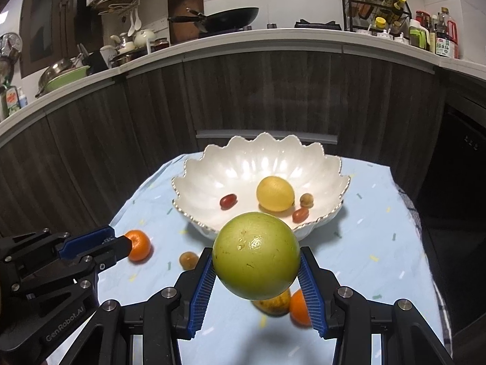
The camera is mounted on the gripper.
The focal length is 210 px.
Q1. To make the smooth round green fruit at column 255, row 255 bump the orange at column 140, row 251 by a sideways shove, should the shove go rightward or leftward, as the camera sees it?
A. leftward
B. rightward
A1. A

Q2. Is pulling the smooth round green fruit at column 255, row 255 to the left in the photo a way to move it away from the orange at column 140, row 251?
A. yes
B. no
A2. B

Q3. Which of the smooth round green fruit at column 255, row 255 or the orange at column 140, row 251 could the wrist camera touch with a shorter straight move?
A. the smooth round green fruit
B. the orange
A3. A

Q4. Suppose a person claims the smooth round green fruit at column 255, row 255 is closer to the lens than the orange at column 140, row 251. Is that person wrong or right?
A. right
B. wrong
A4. A

